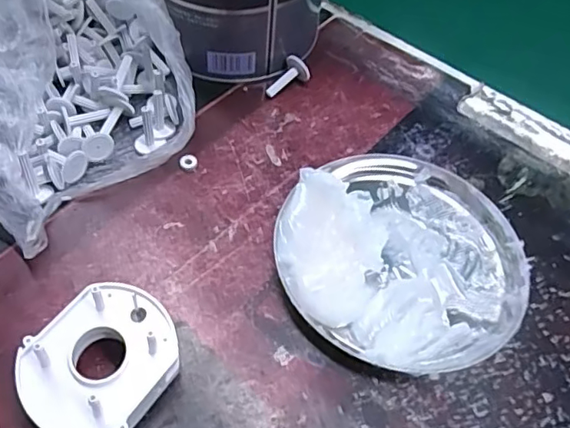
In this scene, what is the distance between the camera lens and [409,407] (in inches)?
11.04

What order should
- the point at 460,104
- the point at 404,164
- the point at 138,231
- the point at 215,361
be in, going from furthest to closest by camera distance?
the point at 460,104 > the point at 404,164 > the point at 138,231 > the point at 215,361

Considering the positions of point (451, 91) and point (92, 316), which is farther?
point (451, 91)

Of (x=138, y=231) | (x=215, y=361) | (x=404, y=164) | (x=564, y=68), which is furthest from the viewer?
(x=564, y=68)

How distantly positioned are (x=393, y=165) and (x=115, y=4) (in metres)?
0.220

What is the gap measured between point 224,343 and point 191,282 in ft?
0.125

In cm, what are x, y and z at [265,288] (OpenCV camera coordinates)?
(-1.1, 3.9, 30.7)

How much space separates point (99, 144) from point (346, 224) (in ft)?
0.522

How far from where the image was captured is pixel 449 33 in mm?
914

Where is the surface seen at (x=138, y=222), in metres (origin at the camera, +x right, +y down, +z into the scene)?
(-0.086, 0.005, 0.322)

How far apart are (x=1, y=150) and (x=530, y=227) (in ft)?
1.027

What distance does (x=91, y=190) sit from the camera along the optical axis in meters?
0.329

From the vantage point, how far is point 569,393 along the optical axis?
0.959 feet

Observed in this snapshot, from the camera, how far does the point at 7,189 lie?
305mm

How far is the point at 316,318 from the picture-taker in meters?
0.290

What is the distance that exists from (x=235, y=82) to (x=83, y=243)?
0.157m

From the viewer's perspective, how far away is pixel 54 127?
337mm

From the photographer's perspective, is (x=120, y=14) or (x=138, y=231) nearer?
(x=138, y=231)

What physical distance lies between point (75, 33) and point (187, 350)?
9.52 inches

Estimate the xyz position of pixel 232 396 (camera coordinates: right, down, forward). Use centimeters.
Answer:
(-2.6, 8.6, 27.4)

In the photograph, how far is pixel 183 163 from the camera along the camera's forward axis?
34.5cm

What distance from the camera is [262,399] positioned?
0.901ft

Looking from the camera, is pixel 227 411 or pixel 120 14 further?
pixel 120 14
